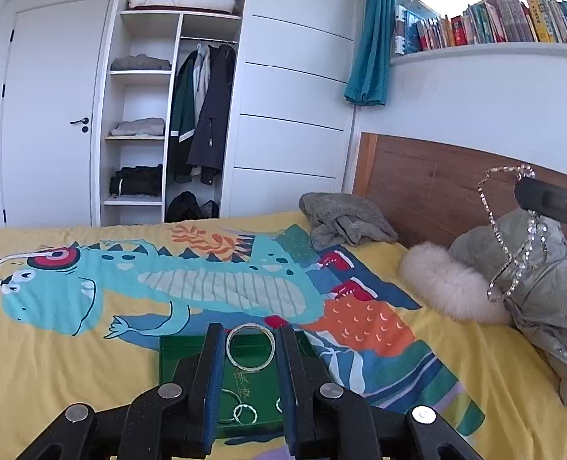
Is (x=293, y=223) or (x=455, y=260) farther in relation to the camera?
(x=293, y=223)

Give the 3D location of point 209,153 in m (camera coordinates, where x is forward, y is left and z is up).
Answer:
(1.608, 0.394, 0.423)

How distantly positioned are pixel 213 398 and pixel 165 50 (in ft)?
7.366

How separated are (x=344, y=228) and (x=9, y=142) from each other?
2.426 meters

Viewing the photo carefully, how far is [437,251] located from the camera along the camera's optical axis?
74.3 cm

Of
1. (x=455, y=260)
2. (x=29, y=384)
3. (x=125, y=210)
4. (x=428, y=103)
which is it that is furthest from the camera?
(x=125, y=210)

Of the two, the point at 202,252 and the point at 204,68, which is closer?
the point at 202,252

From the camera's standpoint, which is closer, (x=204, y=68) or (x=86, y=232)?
(x=86, y=232)

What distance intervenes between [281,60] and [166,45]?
0.871 m

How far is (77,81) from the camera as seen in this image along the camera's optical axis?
1.634 m

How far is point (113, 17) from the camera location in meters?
1.161

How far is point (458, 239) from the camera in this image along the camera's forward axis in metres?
0.738

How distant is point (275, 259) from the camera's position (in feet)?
3.421

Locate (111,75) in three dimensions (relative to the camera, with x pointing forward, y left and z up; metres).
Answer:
(1.338, 0.916, 0.879)

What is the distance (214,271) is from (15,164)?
207.7 cm

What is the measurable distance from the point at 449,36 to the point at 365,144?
74.7 centimetres

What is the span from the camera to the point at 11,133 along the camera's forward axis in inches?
60.91

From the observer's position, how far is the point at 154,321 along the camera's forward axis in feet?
1.996

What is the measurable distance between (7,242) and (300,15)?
1.861 m

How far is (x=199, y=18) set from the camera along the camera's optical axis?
4.614 feet

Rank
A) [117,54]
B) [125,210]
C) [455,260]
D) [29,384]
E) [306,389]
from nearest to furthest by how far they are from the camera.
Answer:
[306,389] → [29,384] → [455,260] → [117,54] → [125,210]

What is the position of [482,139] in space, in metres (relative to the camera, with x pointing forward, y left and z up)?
(0.921, -0.740, 0.341)

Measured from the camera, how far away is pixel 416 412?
6.7cm
